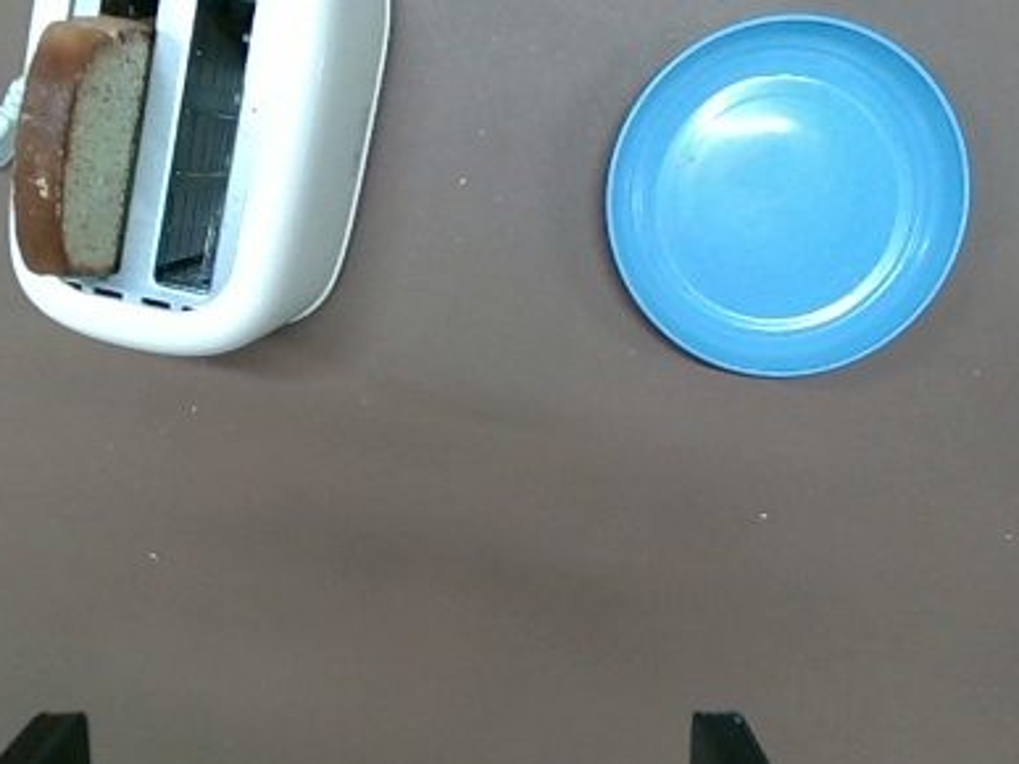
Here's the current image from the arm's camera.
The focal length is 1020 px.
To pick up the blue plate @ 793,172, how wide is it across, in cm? About 19.8 cm.
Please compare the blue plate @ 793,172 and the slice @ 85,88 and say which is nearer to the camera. The slice is nearer.
